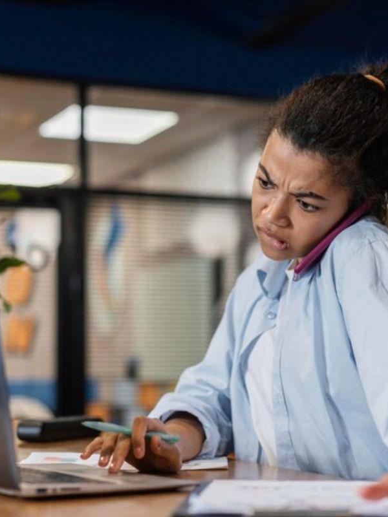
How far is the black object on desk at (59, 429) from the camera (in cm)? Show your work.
Endpoints: (16, 425), (101, 419)
Real span ≈ 17.3 cm
Apparent span = √((101 - 16)² + (425 - 419)²) = 85 px
Focal length ≈ 970 px
Distance from the camera = focal length · real span / apparent span = 970 · 17.3 / 85 = 197.4 cm
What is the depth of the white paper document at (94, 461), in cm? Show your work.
Endpoints: (25, 457), (228, 467)
Real span ≈ 31.4 cm
Apparent span = √((228 - 25)² + (467 - 457)²) = 203 px
Distance from the camera = focal length · real span / apparent span = 970 · 31.4 / 203 = 150.0 cm
